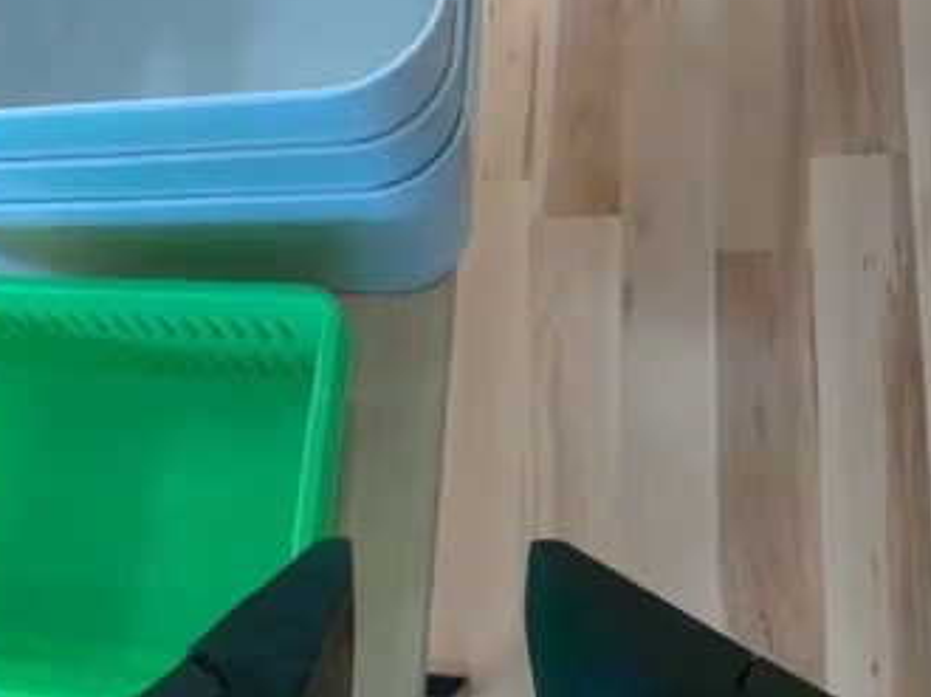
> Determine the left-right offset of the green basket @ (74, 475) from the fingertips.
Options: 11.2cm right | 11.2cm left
11.2cm left
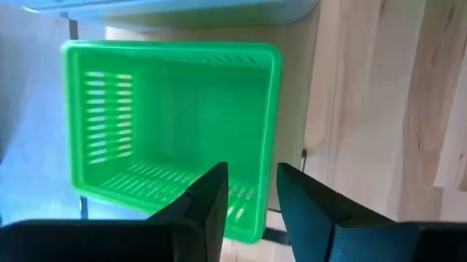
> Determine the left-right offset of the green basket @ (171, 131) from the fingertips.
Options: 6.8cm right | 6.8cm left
6.8cm left
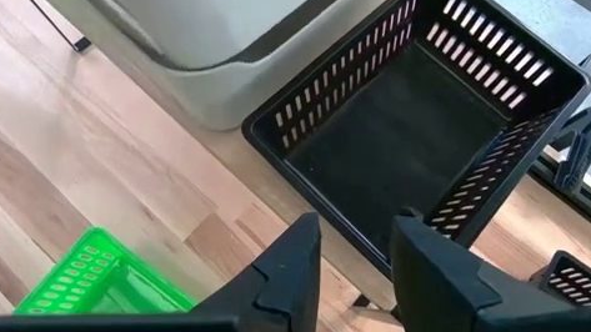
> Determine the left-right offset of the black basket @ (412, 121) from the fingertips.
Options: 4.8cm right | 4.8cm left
4.8cm right
